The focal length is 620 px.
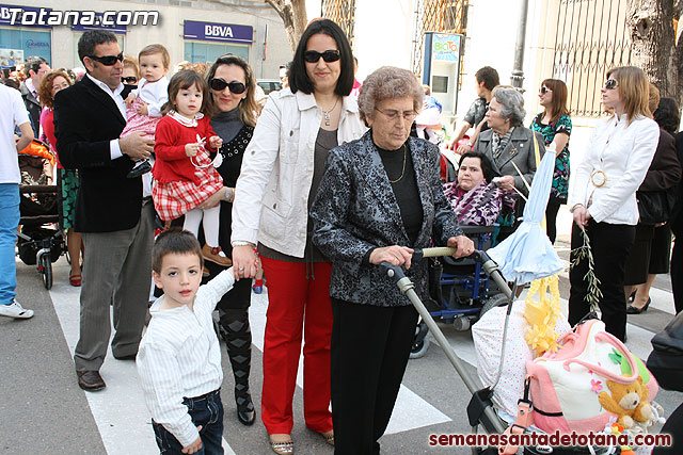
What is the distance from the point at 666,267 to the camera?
20.9 feet

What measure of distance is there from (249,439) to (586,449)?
1933 mm

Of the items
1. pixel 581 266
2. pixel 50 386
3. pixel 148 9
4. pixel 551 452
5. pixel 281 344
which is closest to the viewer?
pixel 551 452

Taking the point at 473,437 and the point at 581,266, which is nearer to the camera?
the point at 473,437

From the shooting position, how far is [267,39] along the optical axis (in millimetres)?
30438

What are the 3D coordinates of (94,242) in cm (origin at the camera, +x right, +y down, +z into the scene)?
(-166, 10, 420)

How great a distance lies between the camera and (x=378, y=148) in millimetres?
3012

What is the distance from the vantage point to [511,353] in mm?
2676

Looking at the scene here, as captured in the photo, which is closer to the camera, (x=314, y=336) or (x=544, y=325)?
(x=544, y=325)

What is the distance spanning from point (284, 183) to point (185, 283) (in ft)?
3.00

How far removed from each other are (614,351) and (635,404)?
0.74 ft

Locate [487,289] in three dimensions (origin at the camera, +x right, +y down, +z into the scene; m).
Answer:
(1.22, 0.52, 5.22)

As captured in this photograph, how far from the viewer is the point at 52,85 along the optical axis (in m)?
6.77

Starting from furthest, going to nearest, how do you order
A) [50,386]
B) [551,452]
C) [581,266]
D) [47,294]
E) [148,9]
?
[148,9], [47,294], [581,266], [50,386], [551,452]

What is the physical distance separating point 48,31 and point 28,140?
2378cm

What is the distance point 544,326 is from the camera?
2.71 metres

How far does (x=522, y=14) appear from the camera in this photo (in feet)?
33.6

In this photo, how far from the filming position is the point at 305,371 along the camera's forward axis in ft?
12.0

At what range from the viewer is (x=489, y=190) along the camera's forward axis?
202 inches

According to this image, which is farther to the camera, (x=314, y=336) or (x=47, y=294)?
(x=47, y=294)

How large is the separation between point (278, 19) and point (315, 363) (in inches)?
1153

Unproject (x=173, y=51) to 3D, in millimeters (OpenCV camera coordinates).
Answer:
(-7689, -8055, 28516)

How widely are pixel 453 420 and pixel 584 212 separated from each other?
6.61ft
